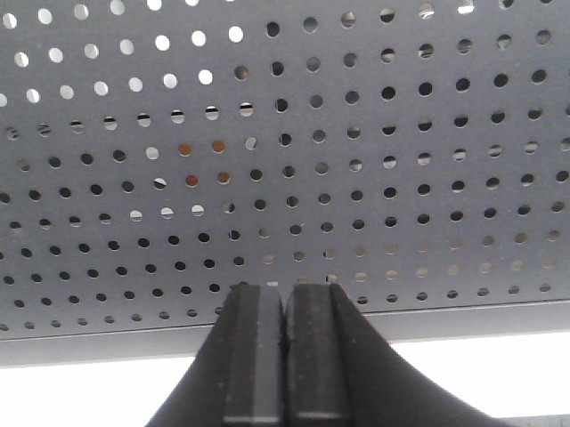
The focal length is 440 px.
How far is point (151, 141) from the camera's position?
19.2 centimetres

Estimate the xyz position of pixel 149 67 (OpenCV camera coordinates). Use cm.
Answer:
(-5.4, -5.3, 17.7)

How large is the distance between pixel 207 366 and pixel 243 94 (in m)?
0.130

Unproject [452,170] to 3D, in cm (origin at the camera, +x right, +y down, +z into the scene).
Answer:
(7.8, -1.3, 20.5)

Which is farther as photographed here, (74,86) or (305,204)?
(305,204)

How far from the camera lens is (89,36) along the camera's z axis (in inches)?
6.78

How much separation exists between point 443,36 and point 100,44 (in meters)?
0.133

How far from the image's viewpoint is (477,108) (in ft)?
0.617

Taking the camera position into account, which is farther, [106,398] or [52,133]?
[106,398]

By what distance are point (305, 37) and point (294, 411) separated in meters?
0.140

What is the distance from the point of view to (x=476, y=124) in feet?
0.639

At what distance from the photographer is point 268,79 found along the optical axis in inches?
6.93

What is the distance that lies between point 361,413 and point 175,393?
28 millimetres

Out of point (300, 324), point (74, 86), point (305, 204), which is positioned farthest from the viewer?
point (305, 204)

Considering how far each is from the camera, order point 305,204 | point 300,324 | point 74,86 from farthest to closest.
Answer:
point 305,204, point 74,86, point 300,324

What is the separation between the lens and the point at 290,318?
0.298ft

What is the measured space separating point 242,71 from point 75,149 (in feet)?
0.259

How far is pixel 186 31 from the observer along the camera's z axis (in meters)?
0.182

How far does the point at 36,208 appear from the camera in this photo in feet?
0.657

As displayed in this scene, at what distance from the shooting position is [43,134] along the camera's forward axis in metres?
0.190

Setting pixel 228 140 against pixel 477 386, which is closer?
pixel 228 140

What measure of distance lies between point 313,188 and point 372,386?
134 millimetres

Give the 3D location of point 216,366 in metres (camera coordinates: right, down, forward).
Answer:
(-0.012, 0.029, 0.077)
